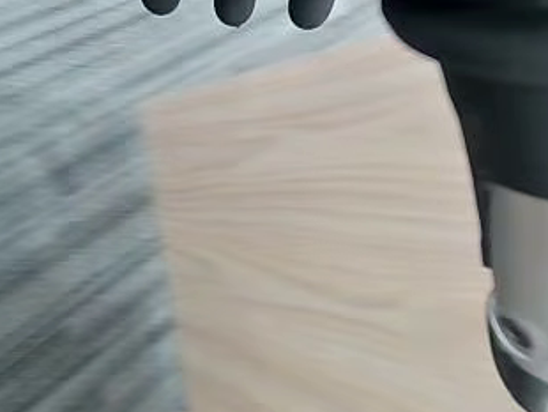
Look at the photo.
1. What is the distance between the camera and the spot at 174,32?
~70.8 centimetres.
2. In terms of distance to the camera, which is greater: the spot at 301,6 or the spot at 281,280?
The spot at 281,280.
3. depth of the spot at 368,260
~41.4 centimetres.
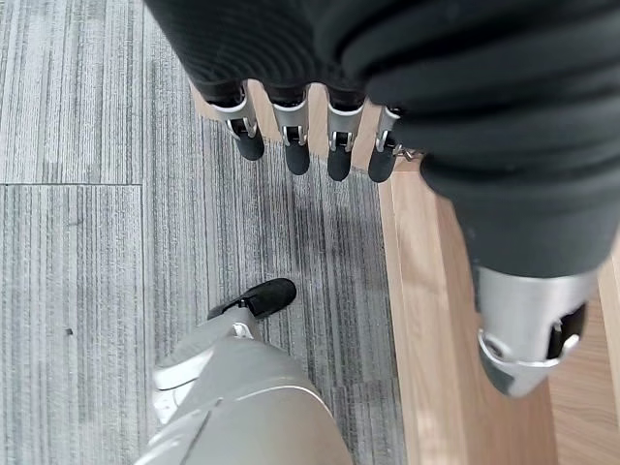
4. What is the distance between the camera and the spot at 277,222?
~65.6 centimetres.
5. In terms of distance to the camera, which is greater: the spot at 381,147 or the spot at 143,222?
The spot at 143,222.
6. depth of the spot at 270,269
~64.1 centimetres.
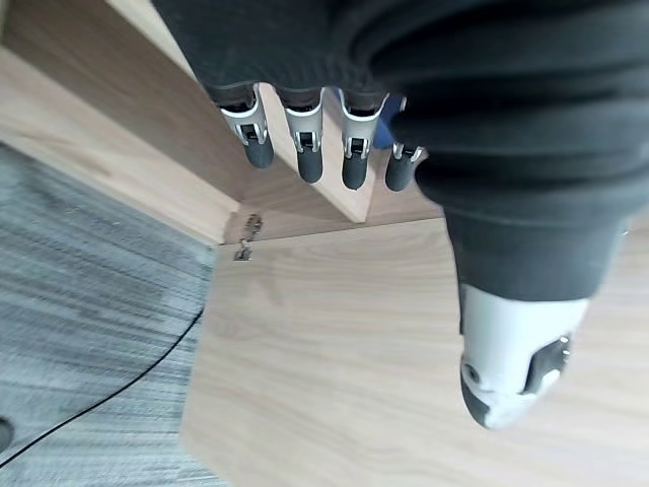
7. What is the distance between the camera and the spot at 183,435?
~62.9 centimetres.
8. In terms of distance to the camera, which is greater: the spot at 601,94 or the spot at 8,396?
The spot at 8,396.
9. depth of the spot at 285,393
~49.7 centimetres.
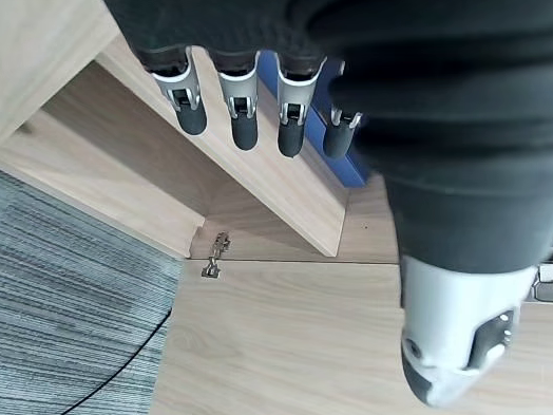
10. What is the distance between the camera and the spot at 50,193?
~59.1 centimetres.
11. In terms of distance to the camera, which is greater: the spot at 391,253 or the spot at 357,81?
The spot at 391,253.
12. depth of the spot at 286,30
~6.9 centimetres.
